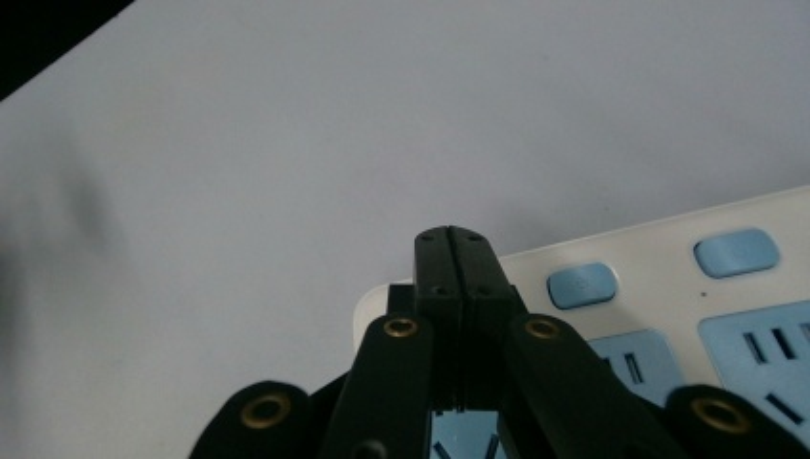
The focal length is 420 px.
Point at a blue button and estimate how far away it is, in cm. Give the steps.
Position in the image: (740, 253)
Endpoints: (732, 234), (740, 274)
Apparent span = sqrt((740 - 732)^2 + (274 - 234)^2) = 41 px
Physical span: about 1.1 cm
Distance from the camera = focal length * physical span / apparent span = 420 * 1.1 / 41 = 11.3 cm
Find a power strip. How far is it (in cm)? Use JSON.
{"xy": [667, 259], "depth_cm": 12.0}
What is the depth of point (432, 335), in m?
0.067
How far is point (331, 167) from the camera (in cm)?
21.1
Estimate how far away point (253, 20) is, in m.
0.288
